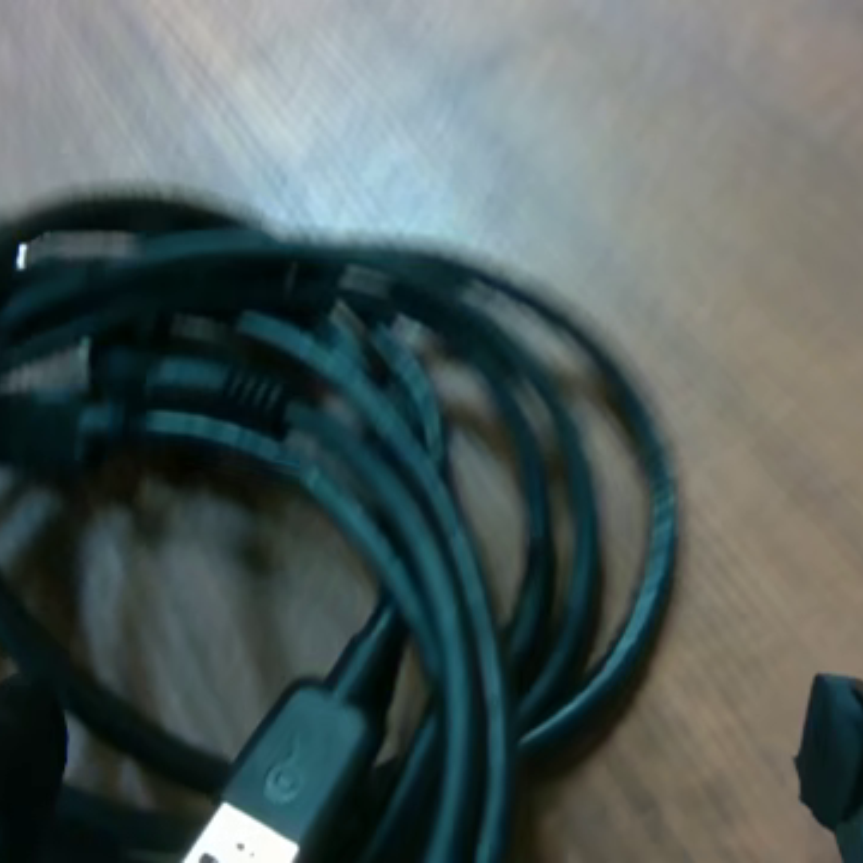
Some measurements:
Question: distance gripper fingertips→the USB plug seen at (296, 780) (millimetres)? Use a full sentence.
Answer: The straight-line distance between the gripper tips and the USB plug seen at (296, 780) is 20 mm.

